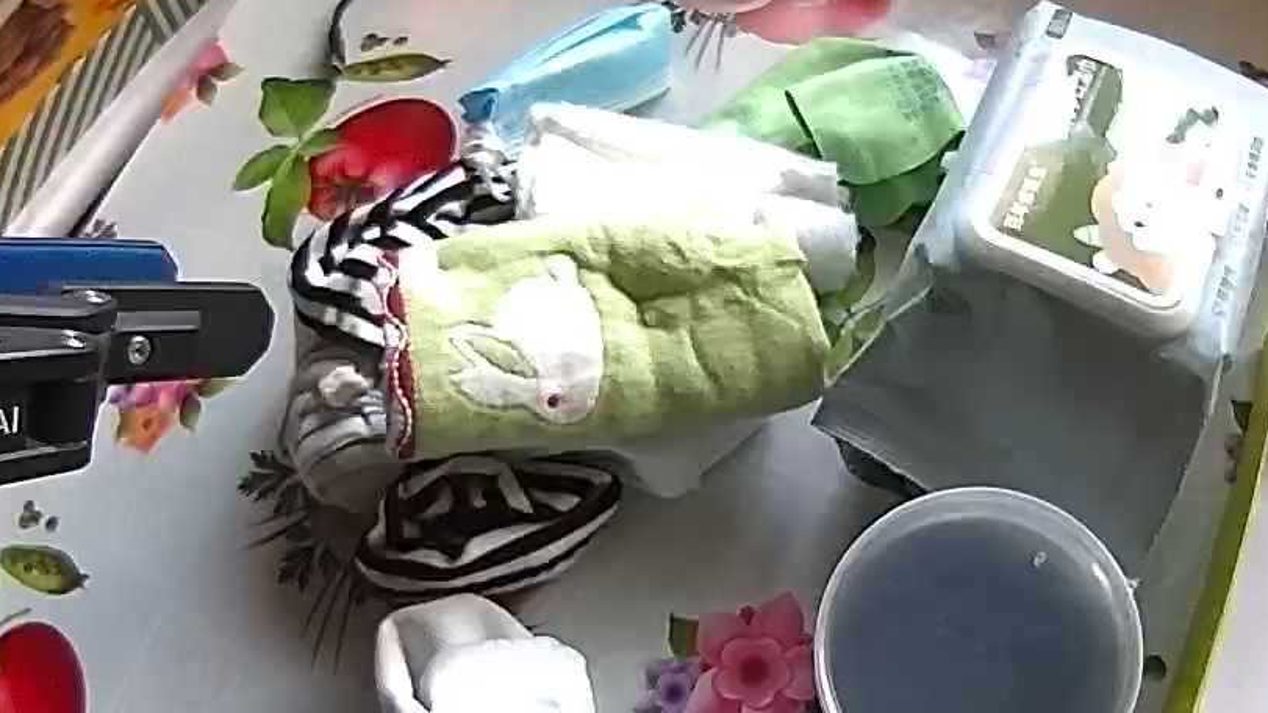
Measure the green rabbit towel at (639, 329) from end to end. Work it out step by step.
True size: about 10.6 cm
Opposite edges: (388, 344), (819, 320)
Size in the image = sqrt((819 - 388)^2 + (344 - 320)^2) = 432 px
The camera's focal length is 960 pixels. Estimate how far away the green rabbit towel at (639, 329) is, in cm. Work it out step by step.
Depth = focal length * true size / size in the image = 960 * 10.6 / 432 = 23.6 cm
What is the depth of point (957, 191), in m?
0.232
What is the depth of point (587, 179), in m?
0.268
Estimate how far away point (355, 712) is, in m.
0.269
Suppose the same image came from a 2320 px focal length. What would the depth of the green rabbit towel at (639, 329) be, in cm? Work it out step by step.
Depth = focal length * true size / size in the image = 2320 * 10.6 / 432 = 56.9 cm
